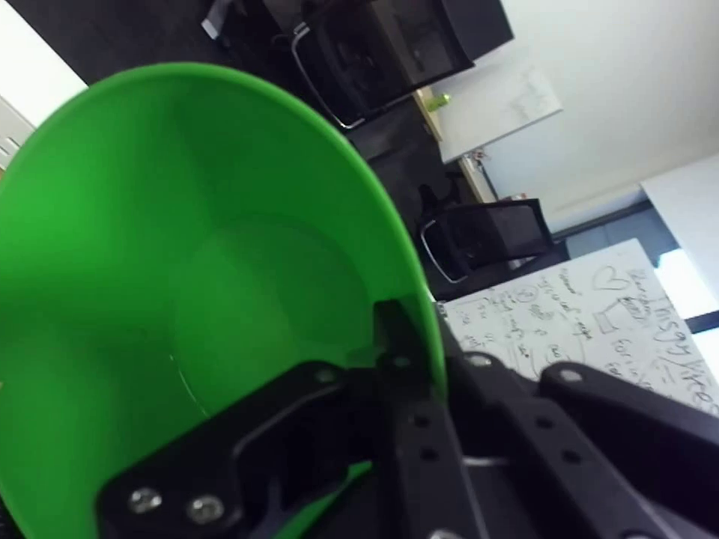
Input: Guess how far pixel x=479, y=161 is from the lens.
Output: It's 208.9 in away.
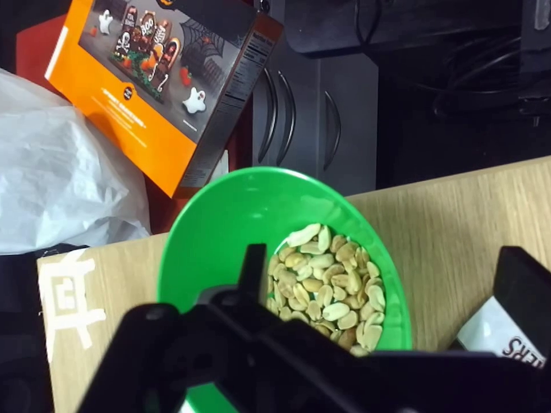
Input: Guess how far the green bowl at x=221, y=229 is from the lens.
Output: It's 11.1 in away.
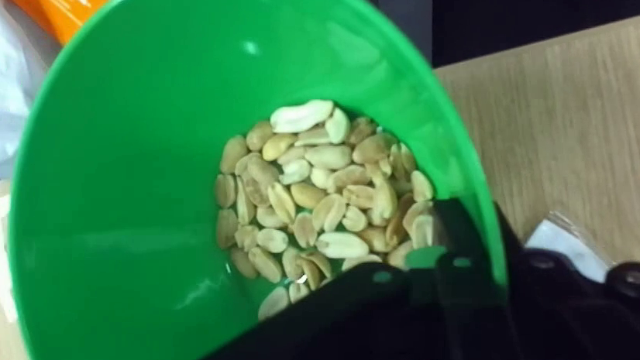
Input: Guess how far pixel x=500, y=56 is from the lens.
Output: It's 8.1 in away.
